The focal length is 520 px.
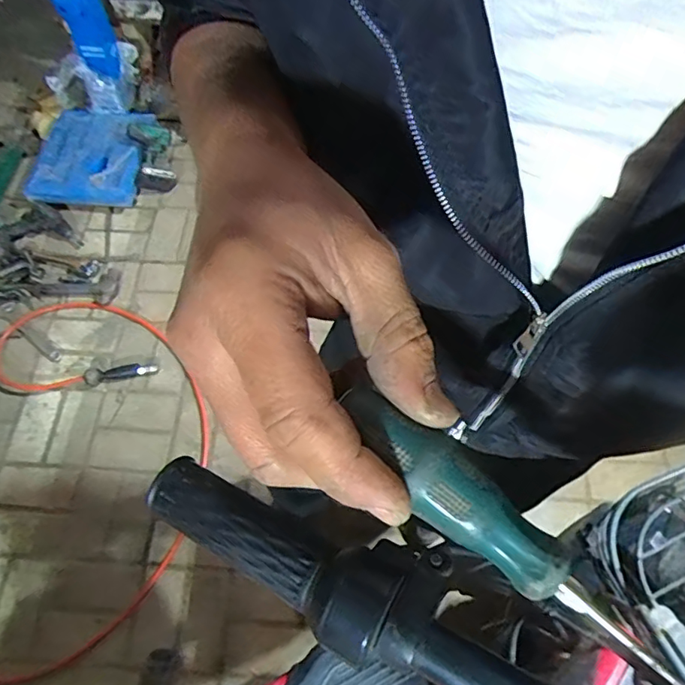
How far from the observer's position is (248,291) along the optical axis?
0.439 ft

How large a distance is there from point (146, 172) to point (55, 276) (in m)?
0.364

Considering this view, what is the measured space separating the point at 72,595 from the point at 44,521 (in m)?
0.166

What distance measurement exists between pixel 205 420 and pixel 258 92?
1038mm

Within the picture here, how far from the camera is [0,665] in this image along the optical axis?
1.001 m

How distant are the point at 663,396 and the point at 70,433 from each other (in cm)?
119.3

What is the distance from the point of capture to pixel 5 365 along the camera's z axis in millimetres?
1218

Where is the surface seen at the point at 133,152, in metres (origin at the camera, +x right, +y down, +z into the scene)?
(-0.580, -0.526, 1.434)

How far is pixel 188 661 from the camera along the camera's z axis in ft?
3.295

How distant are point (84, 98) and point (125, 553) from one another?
123.9 cm

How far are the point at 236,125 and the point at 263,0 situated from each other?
2.73 inches

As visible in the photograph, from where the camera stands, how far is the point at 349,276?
158 mm

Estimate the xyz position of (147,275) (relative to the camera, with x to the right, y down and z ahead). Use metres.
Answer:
(-0.503, -0.174, 1.335)

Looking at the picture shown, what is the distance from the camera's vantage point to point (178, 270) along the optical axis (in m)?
1.401

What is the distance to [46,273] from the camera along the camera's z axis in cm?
128.8

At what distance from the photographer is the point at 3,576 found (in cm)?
106.1

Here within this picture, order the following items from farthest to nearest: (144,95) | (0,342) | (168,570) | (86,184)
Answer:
(144,95) > (86,184) > (0,342) > (168,570)

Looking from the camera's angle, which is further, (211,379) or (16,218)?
(16,218)

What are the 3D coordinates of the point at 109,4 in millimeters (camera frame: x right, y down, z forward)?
(-730, -1057, 1617)

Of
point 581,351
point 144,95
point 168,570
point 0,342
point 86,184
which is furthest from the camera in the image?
point 144,95

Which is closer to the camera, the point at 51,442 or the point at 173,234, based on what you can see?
the point at 51,442

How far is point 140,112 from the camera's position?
1539 millimetres

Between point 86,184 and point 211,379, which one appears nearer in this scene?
point 211,379
